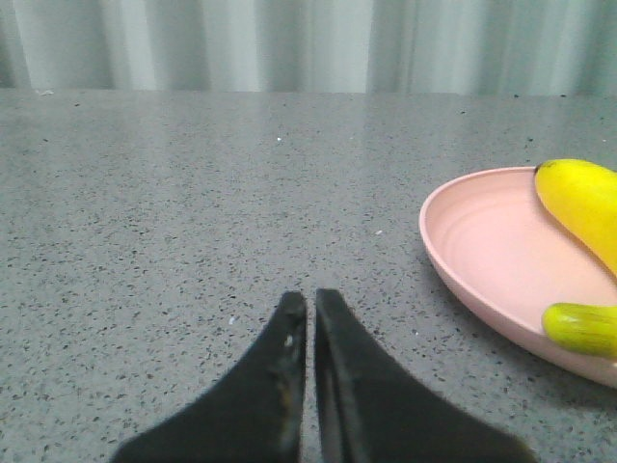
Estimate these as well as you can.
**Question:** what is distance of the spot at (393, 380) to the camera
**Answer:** 7.2 centimeters.

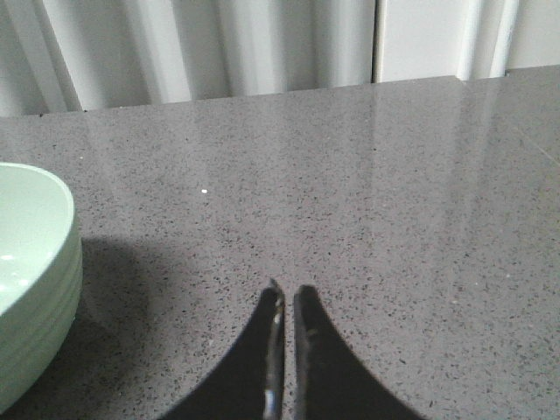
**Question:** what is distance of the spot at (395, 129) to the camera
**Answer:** 50.4 centimeters.

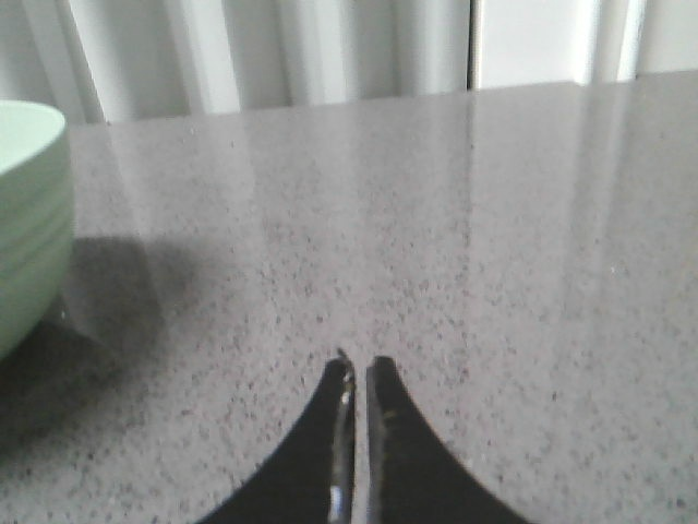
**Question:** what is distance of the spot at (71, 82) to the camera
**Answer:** 63.0 centimeters.

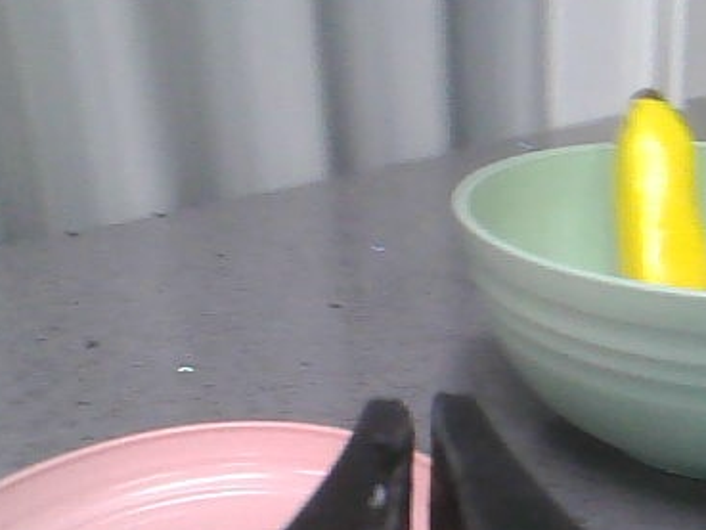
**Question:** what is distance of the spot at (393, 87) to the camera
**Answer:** 81.5 centimeters.

